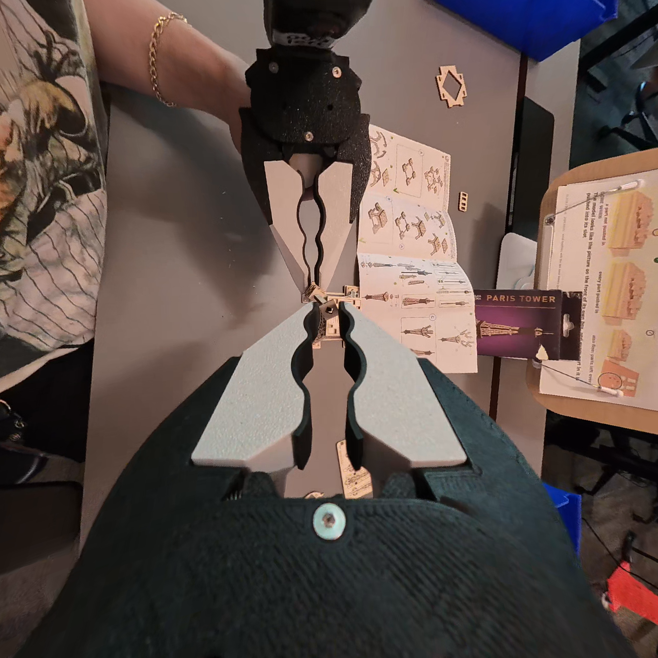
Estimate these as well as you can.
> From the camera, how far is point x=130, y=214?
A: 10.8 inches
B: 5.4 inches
A
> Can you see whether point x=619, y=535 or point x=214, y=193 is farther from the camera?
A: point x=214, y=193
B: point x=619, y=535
B
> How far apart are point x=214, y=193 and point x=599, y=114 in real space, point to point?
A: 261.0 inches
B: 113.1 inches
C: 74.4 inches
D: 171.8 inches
B
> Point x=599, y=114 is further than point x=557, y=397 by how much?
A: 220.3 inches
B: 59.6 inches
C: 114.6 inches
B
